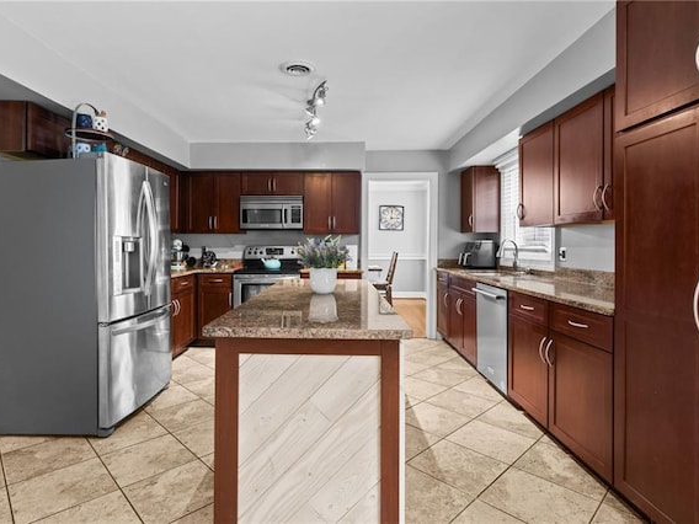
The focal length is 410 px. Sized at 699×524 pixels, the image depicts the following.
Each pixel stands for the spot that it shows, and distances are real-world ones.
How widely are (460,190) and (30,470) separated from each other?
4.88 metres

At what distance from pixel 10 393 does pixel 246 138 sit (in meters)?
3.33

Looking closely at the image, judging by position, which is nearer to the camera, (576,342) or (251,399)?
(251,399)

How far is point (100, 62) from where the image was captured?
273 centimetres

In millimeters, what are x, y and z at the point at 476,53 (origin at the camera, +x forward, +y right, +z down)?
(2661, 825, -1355)

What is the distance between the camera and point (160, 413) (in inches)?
115

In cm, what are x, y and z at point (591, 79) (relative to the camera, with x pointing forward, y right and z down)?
(236, 138, -104)

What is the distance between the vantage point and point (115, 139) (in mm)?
3497

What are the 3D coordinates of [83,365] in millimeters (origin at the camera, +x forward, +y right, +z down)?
(2513, -1680, 655)

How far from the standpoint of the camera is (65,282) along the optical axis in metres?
2.49

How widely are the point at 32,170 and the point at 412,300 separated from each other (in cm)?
705

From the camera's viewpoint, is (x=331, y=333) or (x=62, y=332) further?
(x=62, y=332)

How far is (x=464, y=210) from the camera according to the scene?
5085 mm

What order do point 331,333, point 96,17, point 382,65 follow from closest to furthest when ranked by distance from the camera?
point 331,333, point 96,17, point 382,65

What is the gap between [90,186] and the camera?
8.15 feet

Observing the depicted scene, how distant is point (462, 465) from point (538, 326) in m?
1.02

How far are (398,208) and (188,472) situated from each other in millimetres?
7412

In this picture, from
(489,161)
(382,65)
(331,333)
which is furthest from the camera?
(489,161)

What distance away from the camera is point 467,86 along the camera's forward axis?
3.23 meters

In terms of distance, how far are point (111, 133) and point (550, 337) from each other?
3654 mm

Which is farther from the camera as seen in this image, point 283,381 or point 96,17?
point 96,17

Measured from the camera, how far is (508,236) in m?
4.70

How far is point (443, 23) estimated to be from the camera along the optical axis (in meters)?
2.32
